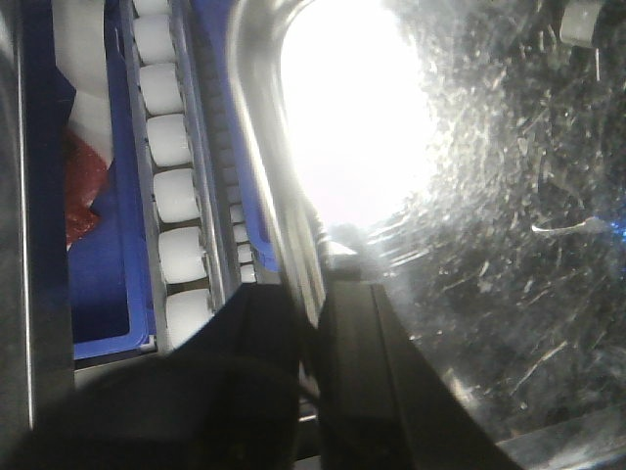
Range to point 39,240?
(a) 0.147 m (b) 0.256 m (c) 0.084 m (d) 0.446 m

b

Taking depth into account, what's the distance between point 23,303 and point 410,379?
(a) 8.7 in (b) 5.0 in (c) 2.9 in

a

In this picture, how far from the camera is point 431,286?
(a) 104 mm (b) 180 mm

b

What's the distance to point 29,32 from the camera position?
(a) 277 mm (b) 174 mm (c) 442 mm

a

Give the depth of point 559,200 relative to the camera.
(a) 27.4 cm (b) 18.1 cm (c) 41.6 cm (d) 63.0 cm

b

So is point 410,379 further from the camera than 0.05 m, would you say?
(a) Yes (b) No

a

